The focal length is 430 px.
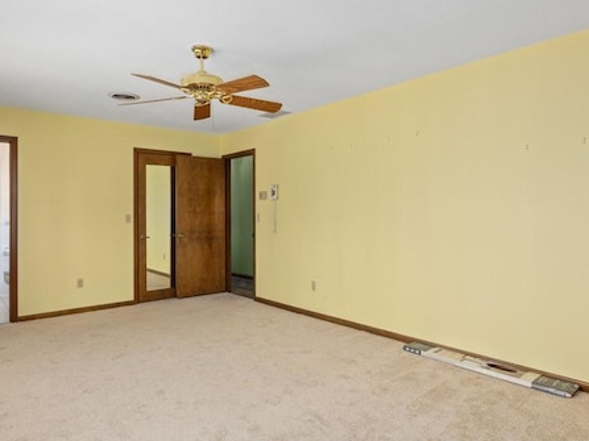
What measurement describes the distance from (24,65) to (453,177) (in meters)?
3.60

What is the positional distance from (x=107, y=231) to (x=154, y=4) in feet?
12.4

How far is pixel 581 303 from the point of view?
291 centimetres

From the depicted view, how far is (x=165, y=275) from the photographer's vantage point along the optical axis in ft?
20.8

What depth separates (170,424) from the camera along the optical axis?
2529 millimetres

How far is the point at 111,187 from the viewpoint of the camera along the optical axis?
5587 millimetres

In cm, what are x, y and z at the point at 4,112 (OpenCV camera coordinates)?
(-322, -120, 481)

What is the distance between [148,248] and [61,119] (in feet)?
6.63

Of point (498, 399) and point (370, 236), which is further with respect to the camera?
point (370, 236)

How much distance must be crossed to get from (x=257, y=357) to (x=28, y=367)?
1776 mm

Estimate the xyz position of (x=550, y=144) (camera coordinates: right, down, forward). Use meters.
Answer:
(1.80, -0.54, 3.02)

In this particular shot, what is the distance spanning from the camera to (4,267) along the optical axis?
6.57m

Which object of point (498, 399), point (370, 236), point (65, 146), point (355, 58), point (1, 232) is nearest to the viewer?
point (498, 399)

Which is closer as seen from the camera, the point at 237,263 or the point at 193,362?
the point at 193,362

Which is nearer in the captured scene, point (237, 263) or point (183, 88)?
point (183, 88)

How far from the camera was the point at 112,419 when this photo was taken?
2.61 m

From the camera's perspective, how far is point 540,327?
10.2ft

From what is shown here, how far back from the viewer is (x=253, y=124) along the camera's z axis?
19.2 feet

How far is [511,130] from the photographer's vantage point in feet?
10.6

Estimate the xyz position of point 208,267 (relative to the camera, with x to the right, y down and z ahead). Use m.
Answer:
(-1.25, 0.69, 6.39)

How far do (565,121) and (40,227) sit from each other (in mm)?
5320

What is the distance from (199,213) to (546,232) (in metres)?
4.53

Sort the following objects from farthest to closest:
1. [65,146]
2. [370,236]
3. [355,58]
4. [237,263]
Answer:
[237,263]
[65,146]
[370,236]
[355,58]
